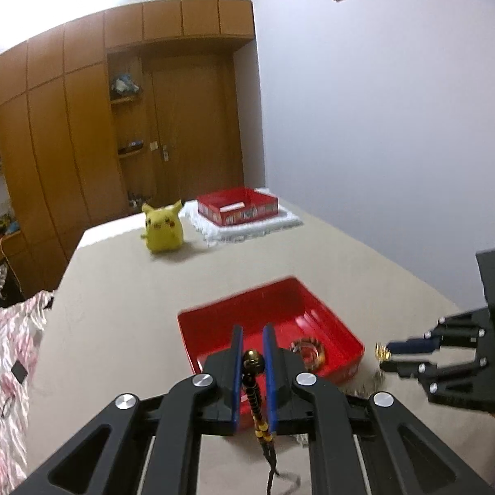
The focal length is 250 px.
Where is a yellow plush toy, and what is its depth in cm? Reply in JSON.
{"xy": [162, 234], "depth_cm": 72.4}
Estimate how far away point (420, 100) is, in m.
0.76
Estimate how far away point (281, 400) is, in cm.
7.5
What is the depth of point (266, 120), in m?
2.00
